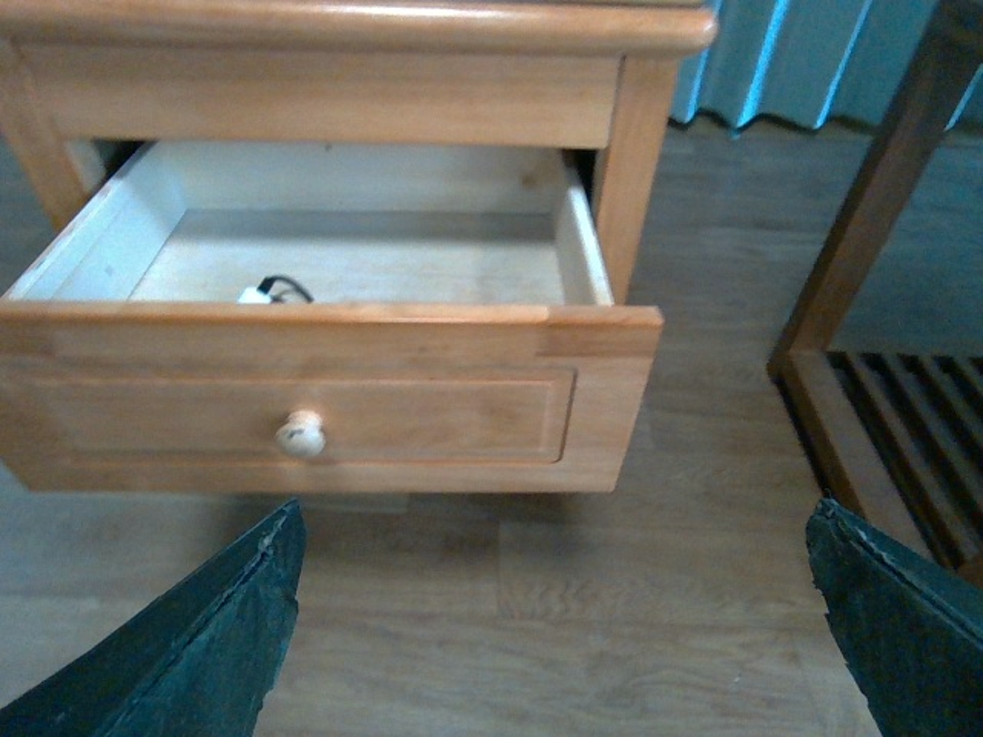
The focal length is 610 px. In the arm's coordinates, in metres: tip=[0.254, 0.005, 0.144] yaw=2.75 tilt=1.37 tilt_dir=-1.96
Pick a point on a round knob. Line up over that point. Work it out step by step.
Round knob: pixel (301, 438)
Going straight down, the gripper lands: below the image
Gap right in the image ≈ -0.106 m
Gap up in the image ≈ 0.154 m
Image right, in the arm's axes = (cos(yaw), sin(yaw)) = (cos(2.75), sin(2.75)) = (-0.924, 0.382)
Image up, in the arm's axes = (-sin(yaw), cos(yaw)) = (-0.382, -0.924)
Move = gap right · image right + gap up · image up = -0.106 · (-0.924, 0.382) + 0.154 · (-0.382, -0.924) = (0.039, -0.183) m
New position = tip + move = (0.254, 0.005) + (0.039, -0.183) = (0.293, -0.178) m
Distance to move = √(0.039² + (-0.183)²) = 0.187 m
Lined up before the move (within 0.02 m)? 0.187 ≥ 0.02, so no
